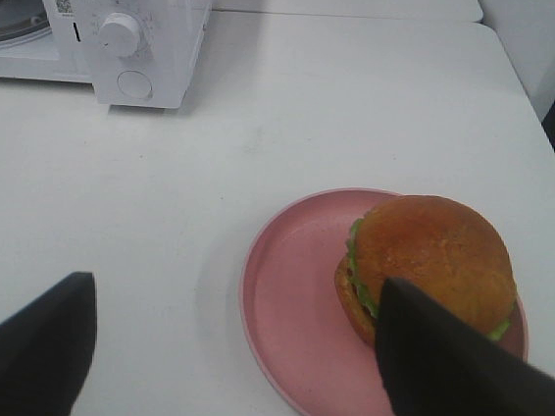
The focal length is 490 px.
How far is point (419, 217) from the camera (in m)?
0.312
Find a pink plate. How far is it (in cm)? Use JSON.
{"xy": [290, 328], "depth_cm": 36.3}
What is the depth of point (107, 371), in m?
0.350
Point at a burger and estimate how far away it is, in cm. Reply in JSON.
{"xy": [432, 260], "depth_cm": 29.3}
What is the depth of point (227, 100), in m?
0.562
